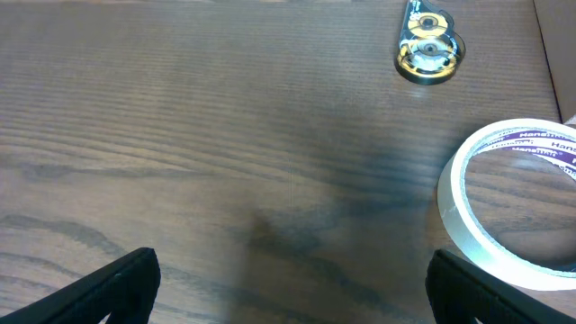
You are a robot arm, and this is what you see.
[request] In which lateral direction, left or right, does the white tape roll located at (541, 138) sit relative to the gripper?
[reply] From what I can see, right.
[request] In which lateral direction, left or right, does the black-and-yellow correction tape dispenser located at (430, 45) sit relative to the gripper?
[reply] From what I can see, right.
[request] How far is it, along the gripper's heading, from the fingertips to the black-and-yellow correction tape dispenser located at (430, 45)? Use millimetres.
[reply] The black-and-yellow correction tape dispenser located at (430, 45): 159 millimetres.
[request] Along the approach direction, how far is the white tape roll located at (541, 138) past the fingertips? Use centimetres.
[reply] Roughly 8.7 centimetres.
